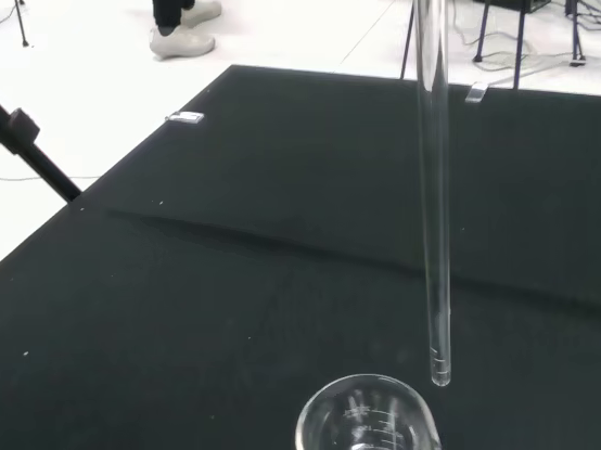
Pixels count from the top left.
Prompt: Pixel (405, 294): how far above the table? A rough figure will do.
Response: roughly 0 in

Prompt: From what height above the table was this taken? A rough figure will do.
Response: roughly 15 in

